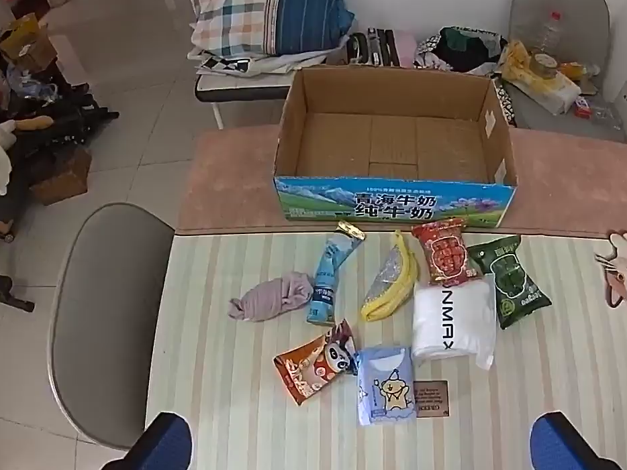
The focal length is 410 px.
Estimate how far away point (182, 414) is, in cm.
52.2
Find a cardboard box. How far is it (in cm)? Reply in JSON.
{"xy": [396, 145], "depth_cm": 68.7}
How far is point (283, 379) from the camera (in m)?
0.504
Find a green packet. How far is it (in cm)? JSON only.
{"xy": [519, 296], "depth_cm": 55.0}
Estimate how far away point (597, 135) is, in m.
1.113
